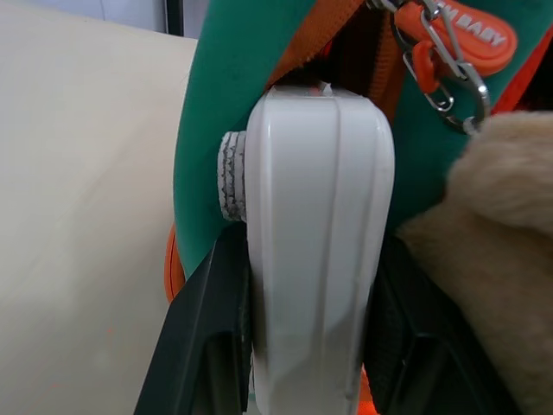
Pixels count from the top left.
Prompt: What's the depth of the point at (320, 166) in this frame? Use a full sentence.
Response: The range from the camera to the point at (320, 166) is 6.2 cm.

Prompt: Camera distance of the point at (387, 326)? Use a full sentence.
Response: Measured from the camera, the point at (387, 326) is 6.4 cm away.

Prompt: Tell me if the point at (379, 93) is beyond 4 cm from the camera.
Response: yep

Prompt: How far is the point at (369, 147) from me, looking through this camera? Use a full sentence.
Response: Looking through the camera, the point at (369, 147) is about 6.2 cm away.

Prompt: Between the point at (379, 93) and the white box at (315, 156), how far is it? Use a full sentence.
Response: The straight-line distance between the white box at (315, 156) and the point at (379, 93) is 2.8 cm.

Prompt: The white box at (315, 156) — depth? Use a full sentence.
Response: The image puts the white box at (315, 156) at a depth of 6.2 cm.

